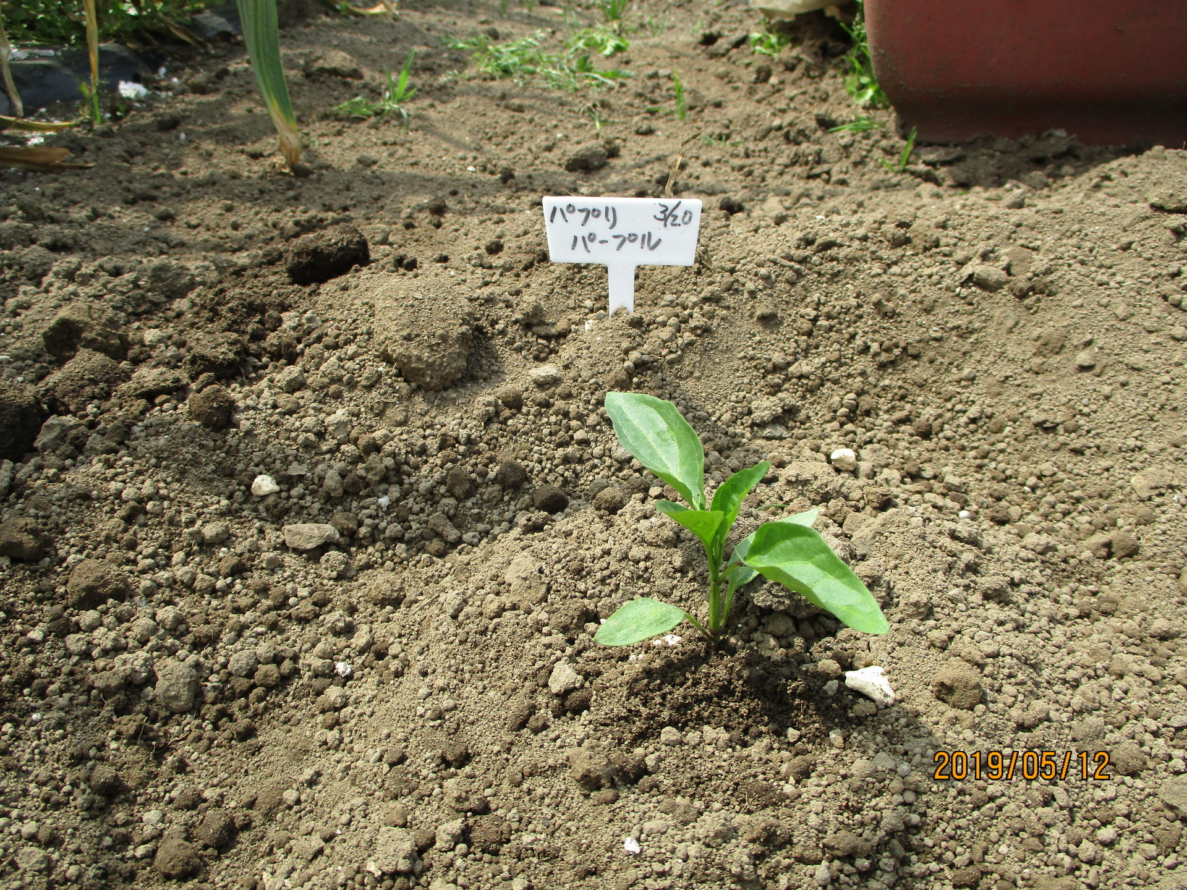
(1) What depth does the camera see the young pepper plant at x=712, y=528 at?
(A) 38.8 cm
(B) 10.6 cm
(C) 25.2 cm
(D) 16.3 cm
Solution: (A)
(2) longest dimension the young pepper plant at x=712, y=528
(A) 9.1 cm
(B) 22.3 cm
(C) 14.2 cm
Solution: (C)
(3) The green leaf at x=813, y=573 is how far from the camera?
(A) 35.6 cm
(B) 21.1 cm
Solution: (A)
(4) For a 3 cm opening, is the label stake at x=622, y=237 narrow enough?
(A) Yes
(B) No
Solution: (B)
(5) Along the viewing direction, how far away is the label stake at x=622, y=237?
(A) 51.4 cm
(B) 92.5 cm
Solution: (A)
